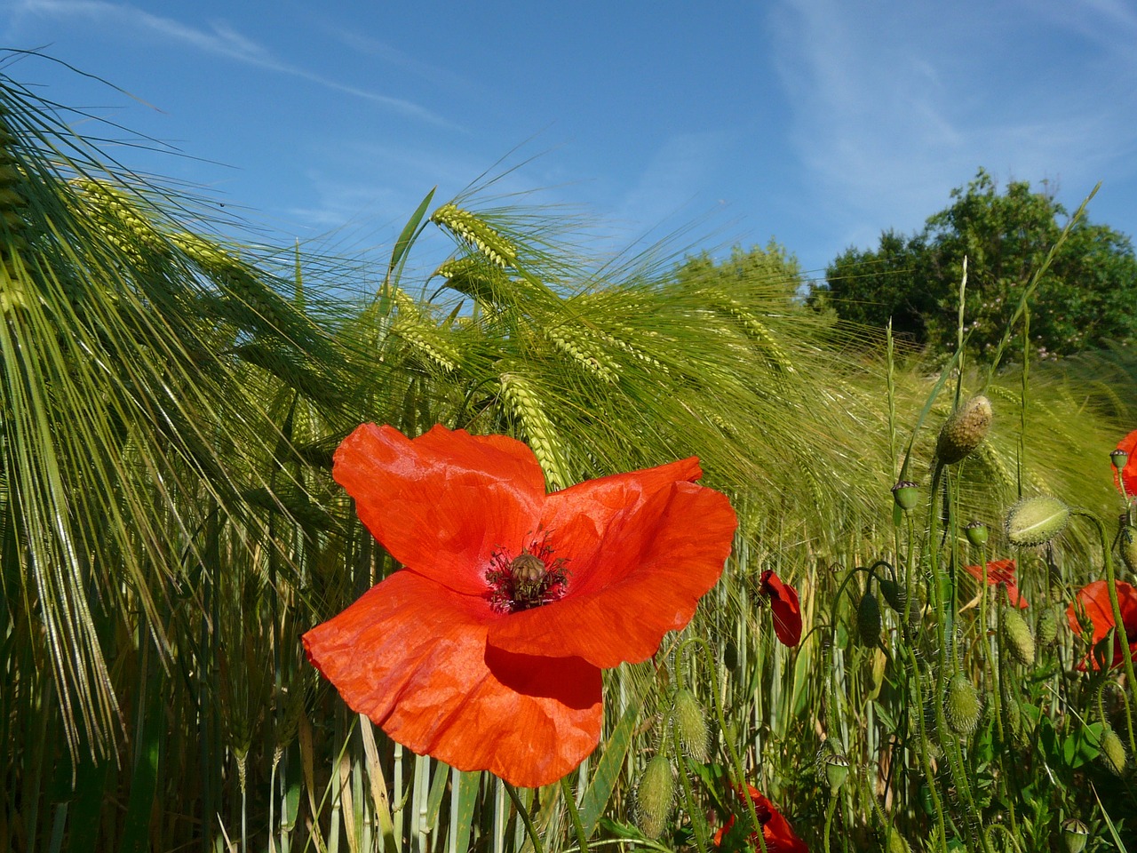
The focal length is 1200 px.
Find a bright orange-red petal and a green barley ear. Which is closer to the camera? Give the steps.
Bright orange-red petal: at (458, 682), depth ≈ 20.9 cm
Green barley ear: at (476, 235), depth ≈ 45.4 cm
Compare the depths: 20.9 < 45.4
Answer: bright orange-red petal
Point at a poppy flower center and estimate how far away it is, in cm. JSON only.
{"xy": [526, 577], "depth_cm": 23.5}
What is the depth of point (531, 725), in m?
0.206
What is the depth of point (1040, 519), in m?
0.254
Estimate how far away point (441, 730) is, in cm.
20.6
